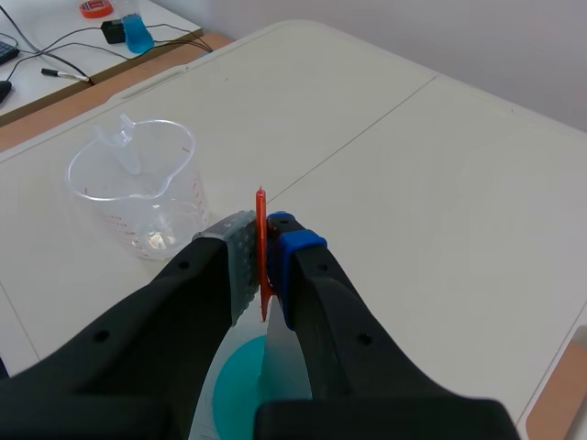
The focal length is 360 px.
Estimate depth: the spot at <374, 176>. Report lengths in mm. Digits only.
367
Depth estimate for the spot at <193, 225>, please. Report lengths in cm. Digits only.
30.7
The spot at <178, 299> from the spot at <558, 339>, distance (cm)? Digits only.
30.1
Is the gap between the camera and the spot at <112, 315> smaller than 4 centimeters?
No.
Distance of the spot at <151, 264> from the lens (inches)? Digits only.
12.3
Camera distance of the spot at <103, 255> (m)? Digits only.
0.320
